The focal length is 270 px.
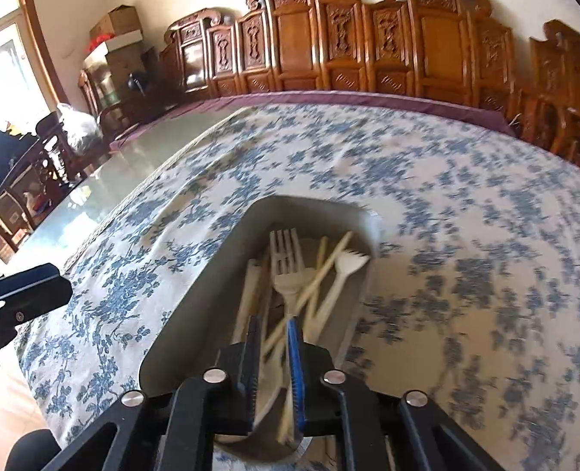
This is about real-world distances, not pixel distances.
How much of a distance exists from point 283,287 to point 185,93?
1.812 metres

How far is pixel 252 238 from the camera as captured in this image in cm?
25.5

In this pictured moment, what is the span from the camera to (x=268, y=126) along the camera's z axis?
0.550m

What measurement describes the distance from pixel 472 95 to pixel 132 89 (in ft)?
6.477

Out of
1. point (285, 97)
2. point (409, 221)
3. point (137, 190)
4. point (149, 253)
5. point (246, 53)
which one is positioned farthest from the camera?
point (246, 53)

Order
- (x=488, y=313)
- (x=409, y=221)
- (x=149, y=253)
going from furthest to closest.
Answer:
(x=149, y=253)
(x=409, y=221)
(x=488, y=313)

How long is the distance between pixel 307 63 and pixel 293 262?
126.8 centimetres

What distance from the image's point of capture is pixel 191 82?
4.844 ft

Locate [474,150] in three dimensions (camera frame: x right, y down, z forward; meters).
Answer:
(0.342, -0.166, 0.389)

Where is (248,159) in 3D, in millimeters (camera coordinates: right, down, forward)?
(-71, -134, 449)

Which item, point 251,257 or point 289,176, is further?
point 289,176

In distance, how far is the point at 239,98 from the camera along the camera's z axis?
130.5 centimetres

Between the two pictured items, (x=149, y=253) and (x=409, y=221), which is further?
(x=149, y=253)

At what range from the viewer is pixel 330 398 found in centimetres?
6.8

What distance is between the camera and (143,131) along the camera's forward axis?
1.239m

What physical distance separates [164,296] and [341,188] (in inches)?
9.95

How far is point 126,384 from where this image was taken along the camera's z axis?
7.25 inches

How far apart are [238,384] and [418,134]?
0.516m

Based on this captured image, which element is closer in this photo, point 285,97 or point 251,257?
point 251,257

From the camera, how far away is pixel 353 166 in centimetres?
38.1

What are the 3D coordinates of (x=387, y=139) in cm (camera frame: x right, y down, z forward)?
(17.5, -17.3, 43.4)

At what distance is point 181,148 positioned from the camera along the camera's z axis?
1.863 ft

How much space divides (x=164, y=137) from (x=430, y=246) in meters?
0.727
